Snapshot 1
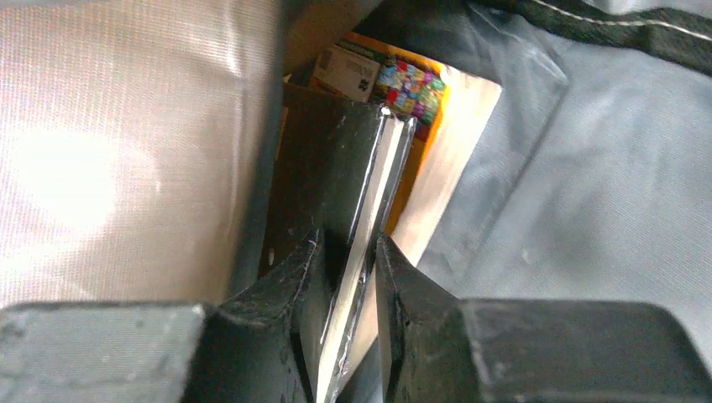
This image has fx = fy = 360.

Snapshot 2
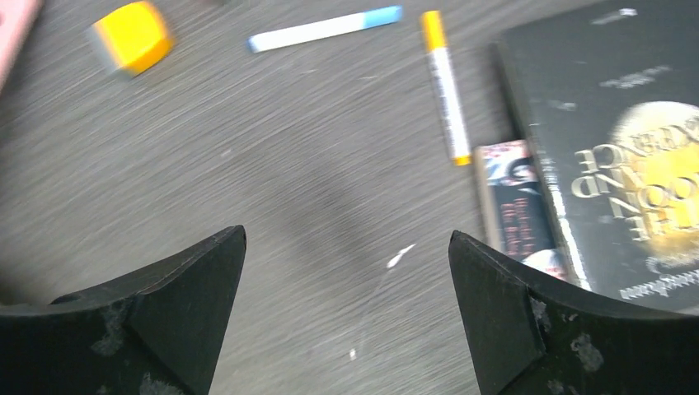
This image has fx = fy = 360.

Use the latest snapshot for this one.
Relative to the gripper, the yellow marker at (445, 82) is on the right.
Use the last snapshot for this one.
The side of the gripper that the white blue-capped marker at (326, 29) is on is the left.
